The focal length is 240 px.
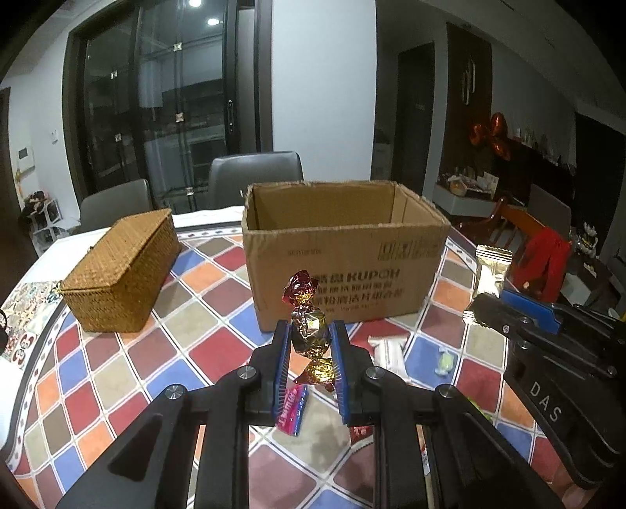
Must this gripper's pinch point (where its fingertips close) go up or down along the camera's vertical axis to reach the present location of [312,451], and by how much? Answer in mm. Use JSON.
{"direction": "down", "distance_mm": 144}

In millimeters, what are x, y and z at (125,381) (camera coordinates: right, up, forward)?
(-243, -152, 219)

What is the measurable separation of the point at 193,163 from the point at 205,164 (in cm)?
8.2

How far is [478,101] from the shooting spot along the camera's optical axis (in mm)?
1616

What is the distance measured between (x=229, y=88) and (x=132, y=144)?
78.3cm

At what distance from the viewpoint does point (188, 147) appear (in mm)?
1252

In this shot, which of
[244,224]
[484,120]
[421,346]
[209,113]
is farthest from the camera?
[484,120]

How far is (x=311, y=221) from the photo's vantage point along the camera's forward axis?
0.373m

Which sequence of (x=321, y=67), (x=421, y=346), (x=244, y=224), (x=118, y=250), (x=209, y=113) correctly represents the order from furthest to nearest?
1. (x=209, y=113)
2. (x=321, y=67)
3. (x=118, y=250)
4. (x=421, y=346)
5. (x=244, y=224)

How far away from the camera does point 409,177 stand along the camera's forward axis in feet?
9.539

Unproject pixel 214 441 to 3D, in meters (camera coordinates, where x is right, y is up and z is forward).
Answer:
(-0.025, -0.046, 0.047)

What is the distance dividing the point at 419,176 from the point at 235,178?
8.329 feet

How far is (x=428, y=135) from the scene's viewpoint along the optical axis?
2.244m

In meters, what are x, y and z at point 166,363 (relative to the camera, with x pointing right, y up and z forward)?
(-0.187, -0.127, 0.254)

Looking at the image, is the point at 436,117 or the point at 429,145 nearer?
the point at 436,117

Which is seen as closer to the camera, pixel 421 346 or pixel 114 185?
pixel 421 346

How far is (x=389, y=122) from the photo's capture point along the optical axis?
2991 mm

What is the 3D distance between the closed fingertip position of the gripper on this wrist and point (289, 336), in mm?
24

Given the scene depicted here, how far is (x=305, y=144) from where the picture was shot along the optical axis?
4.095 feet

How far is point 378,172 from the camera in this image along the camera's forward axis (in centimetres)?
333.8

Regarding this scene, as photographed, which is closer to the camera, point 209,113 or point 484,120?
point 209,113

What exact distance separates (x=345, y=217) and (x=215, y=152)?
1298mm

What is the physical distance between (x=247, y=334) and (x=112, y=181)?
74.40 inches

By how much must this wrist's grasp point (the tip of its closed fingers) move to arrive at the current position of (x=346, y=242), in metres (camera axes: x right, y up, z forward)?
(0.036, 0.058, 0.103)

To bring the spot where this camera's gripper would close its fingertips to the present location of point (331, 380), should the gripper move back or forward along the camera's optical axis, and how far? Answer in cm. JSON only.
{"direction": "back", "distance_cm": 2.5}

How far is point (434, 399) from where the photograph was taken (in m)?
0.063

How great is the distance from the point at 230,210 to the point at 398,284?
1.732ft
